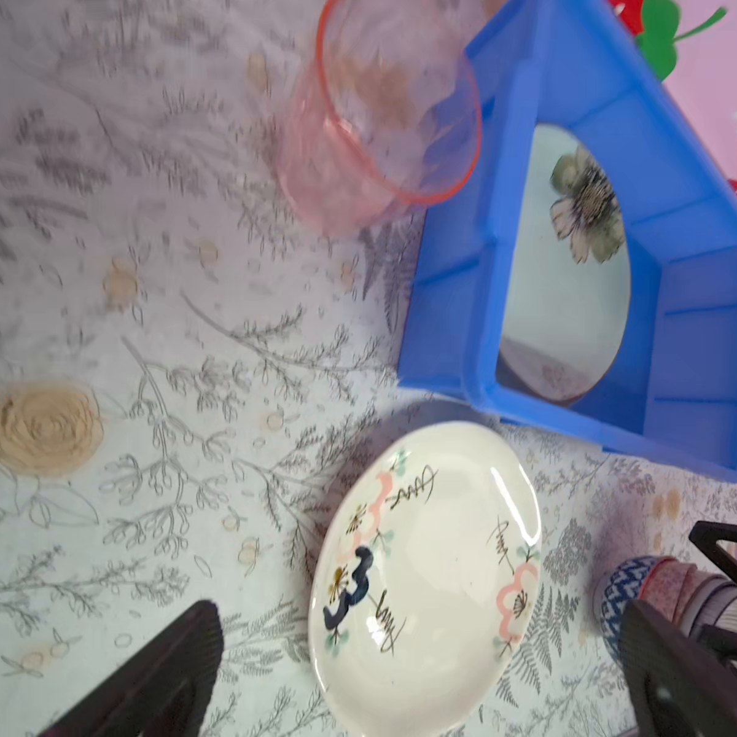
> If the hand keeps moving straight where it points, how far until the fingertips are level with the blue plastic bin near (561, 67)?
About 282 mm.
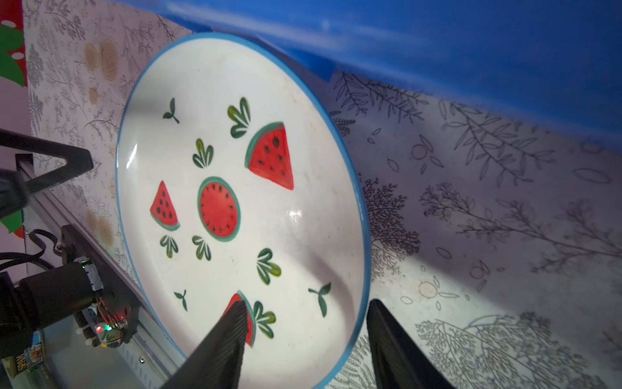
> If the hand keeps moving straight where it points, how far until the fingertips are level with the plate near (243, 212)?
About 54 mm.
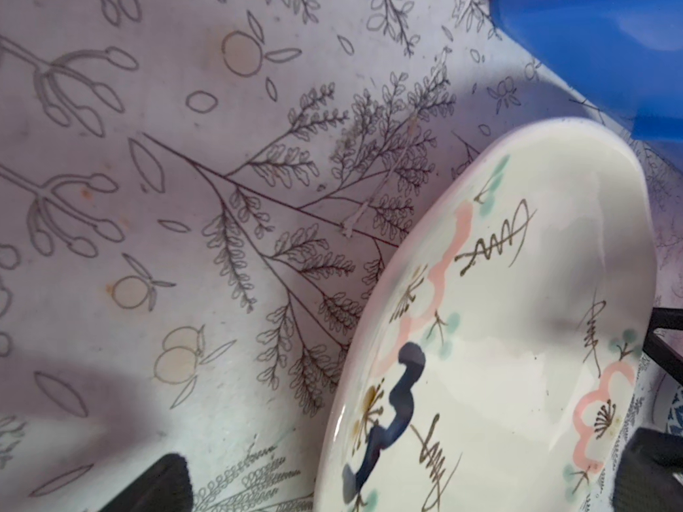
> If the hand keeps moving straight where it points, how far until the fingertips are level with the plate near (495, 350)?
About 77 mm.
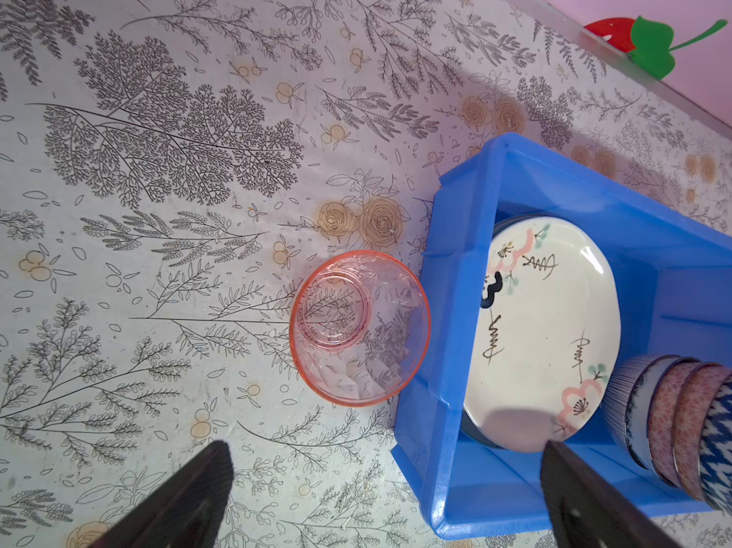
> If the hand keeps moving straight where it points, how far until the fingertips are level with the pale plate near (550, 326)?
About 197 mm.
